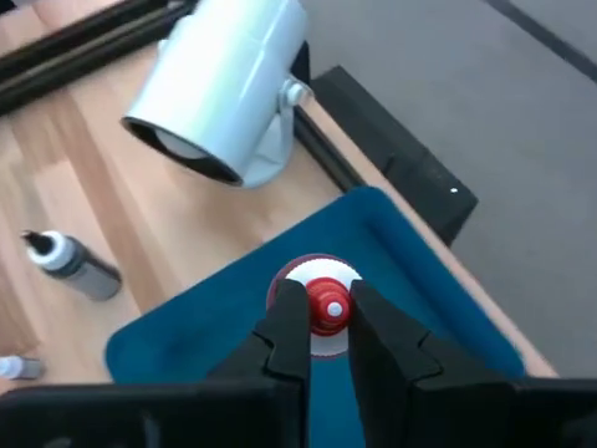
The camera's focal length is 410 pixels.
width (the tiny bottle at pixel (60, 255)) - 3.2 centimeters
distance from camera to the tiny bottle at pixel (60, 255) - 30.2 centimeters
the blue tray at pixel (168, 347) distance to camera - 35.7 centimeters
